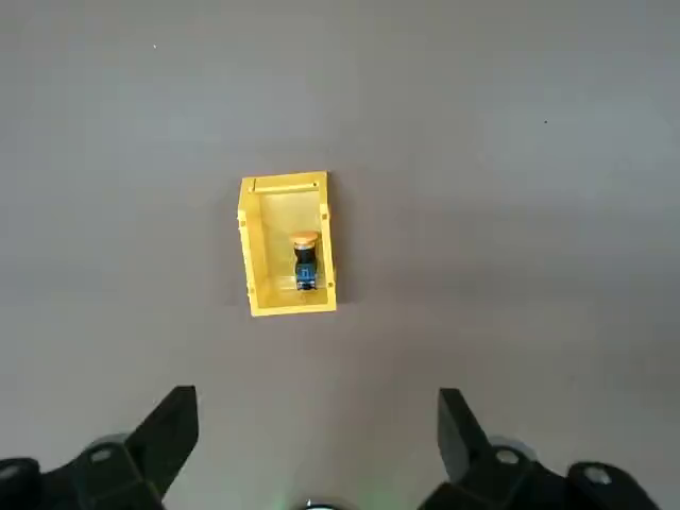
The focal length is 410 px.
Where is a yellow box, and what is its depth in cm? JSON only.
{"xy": [255, 256], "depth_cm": 55.6}
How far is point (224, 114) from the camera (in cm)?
56.0
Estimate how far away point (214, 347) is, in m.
0.64
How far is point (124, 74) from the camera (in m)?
0.55
